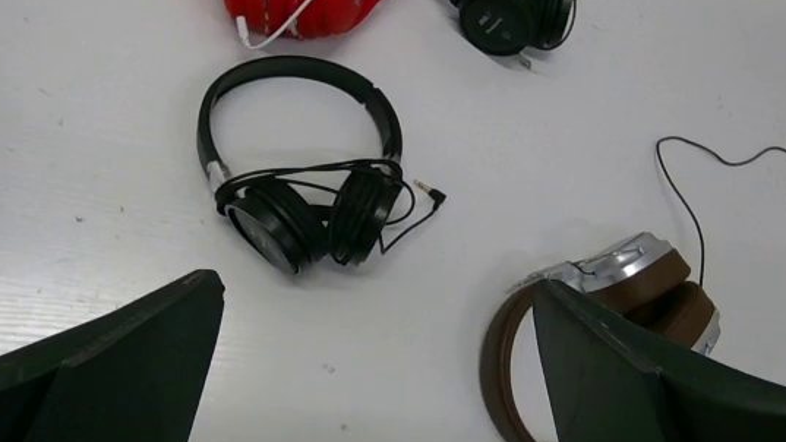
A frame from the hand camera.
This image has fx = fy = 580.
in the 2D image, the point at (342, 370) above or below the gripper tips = below
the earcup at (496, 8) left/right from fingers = 0.086 meters to the right
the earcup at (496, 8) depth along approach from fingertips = 0.365 meters
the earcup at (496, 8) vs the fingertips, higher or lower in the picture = higher
